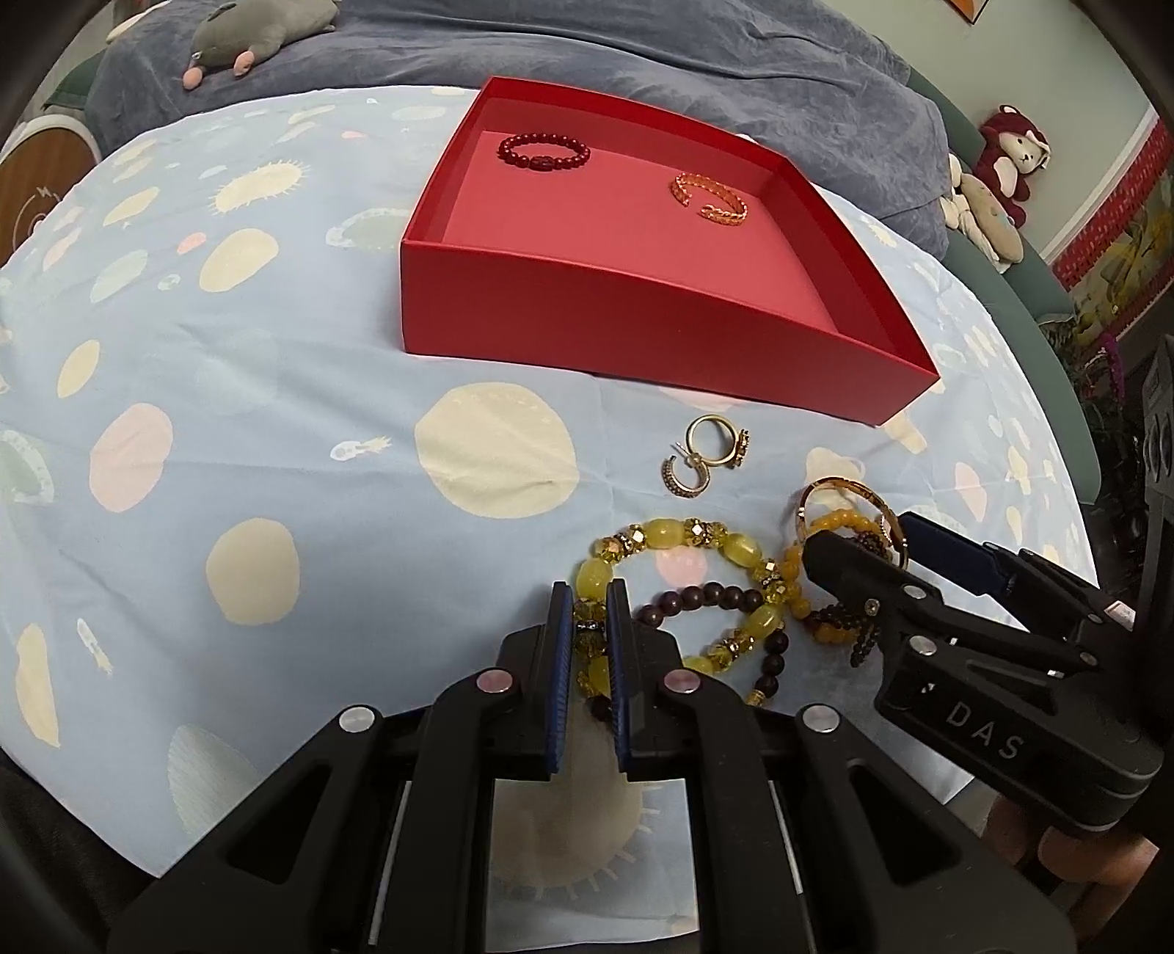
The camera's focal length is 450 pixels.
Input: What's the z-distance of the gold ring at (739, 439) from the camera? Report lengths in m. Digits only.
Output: 0.170
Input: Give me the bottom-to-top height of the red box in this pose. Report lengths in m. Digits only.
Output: 0.050
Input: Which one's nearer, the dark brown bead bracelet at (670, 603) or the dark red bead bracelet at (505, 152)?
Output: dark brown bead bracelet
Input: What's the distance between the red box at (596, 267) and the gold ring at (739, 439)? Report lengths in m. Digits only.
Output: 0.087
